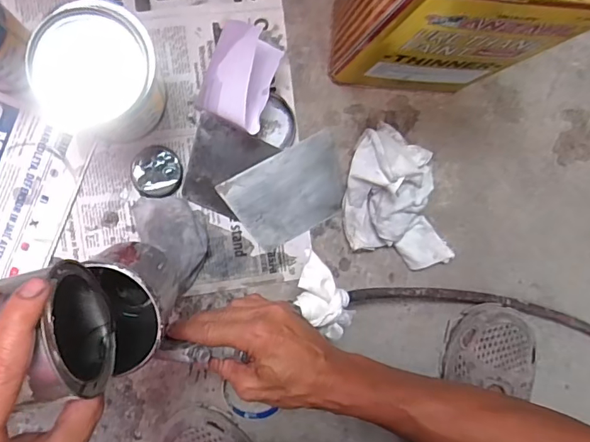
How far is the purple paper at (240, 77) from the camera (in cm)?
51.1
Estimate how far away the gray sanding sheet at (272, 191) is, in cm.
56.0
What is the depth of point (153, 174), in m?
0.542
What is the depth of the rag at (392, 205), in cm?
54.8
